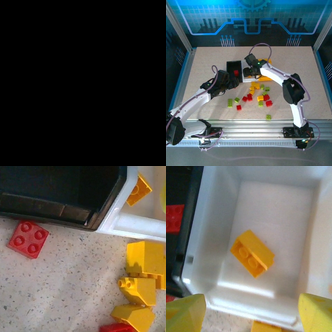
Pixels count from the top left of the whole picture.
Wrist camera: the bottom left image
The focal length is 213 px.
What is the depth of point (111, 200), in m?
0.20
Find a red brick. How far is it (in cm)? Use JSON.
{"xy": [28, 239], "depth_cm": 21.5}
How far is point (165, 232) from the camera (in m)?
0.26
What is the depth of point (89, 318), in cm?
24.8
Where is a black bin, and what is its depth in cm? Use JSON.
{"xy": [46, 203], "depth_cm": 19.8}
